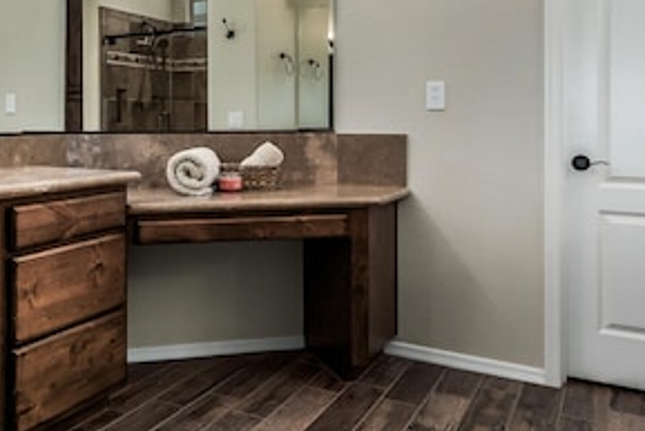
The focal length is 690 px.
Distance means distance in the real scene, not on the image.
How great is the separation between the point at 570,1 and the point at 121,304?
81.4 inches

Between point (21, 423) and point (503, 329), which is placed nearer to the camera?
point (21, 423)

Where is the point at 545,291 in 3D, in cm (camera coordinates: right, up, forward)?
(84, -28, 298)

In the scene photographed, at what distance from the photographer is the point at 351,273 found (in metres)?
2.83

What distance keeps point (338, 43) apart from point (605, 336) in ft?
5.18

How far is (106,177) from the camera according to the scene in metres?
2.27

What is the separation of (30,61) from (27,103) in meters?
0.18

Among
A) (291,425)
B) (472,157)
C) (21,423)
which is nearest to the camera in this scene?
(21,423)

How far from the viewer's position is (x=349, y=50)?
312 centimetres

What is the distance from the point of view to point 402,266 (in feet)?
10.5

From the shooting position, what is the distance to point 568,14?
2814 millimetres

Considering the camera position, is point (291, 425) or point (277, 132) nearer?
point (291, 425)

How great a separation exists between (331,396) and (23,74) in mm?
1748

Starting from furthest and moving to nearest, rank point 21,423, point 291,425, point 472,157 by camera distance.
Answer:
point 472,157 > point 291,425 > point 21,423

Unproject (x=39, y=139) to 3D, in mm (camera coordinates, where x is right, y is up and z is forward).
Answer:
(-1157, 302, 2652)

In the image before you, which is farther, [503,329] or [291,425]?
[503,329]

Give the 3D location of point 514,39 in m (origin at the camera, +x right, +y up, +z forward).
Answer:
(0.75, 0.71, 2.86)

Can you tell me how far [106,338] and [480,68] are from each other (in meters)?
1.82

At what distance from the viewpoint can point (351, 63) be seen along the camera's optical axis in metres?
3.12

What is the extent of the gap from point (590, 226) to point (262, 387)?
4.68 feet

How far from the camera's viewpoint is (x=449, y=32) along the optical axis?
296cm

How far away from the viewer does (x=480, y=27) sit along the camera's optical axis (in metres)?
2.91

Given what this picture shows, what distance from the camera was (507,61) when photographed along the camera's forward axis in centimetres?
289
